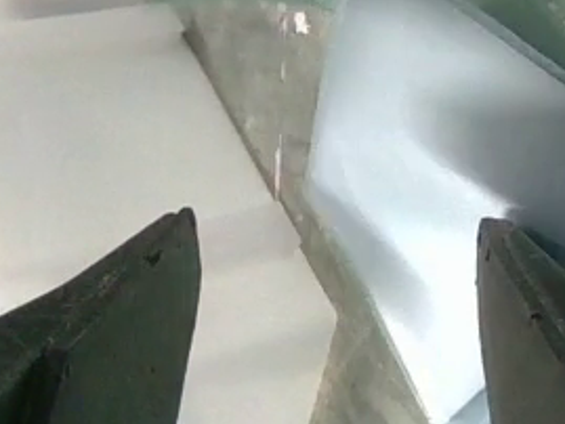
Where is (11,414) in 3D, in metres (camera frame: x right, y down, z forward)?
(-0.021, 0.016, 0.077)

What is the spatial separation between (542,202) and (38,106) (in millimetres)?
166

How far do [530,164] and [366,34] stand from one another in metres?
0.04

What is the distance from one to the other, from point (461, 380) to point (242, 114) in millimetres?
124

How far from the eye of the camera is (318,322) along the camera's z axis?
231 mm

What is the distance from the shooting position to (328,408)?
260 millimetres

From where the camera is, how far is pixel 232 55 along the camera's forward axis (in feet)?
0.86

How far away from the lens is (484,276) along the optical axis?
0.13 m

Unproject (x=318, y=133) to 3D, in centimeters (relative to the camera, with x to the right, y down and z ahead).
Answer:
(0.7, -1.6, 18.4)

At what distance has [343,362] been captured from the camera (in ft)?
0.79

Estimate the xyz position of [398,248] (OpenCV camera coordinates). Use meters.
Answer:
(0.022, 0.007, 0.171)

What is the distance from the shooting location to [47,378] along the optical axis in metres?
0.09

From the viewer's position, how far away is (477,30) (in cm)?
12.9

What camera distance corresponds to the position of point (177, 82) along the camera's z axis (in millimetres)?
279

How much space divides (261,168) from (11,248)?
2.89 inches

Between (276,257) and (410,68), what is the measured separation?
9.7 centimetres

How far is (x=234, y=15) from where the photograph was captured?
0.26m
